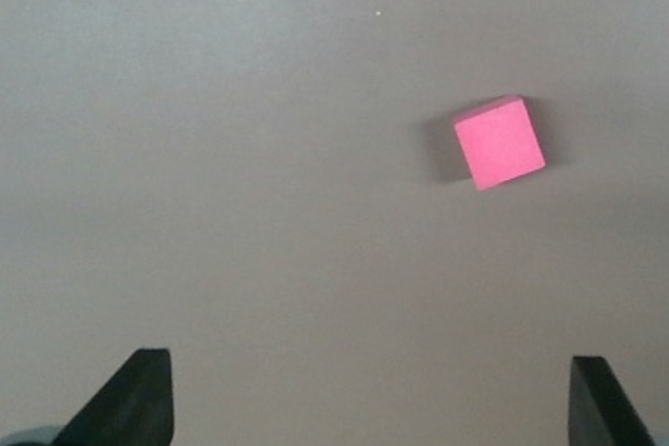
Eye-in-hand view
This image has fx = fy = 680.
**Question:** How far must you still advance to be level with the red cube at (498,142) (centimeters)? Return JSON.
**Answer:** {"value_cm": 39.4}

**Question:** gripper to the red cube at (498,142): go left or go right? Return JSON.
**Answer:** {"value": "right"}

